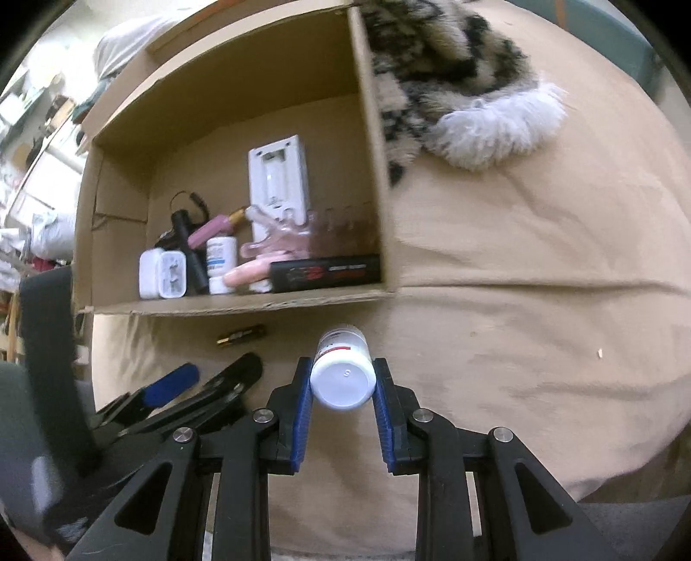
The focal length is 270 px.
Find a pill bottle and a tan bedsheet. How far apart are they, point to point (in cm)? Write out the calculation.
Pill bottle: pixel (341, 378), depth ~ 9.5 cm
Tan bedsheet: pixel (550, 258), depth ~ 16.0 cm
Difference across the image ~ 17.3 cm
Depth difference = 16.0 - 9.5 = 6.5 cm
Distance = sqrt(difference across the image**2 + depth difference**2) = sqrt(17.3**2 + 6.5**2) = 18.5 cm
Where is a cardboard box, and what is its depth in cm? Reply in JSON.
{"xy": [176, 118], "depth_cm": 17.0}
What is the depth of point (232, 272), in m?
0.166
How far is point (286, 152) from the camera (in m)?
0.183
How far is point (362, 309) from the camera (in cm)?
18.5
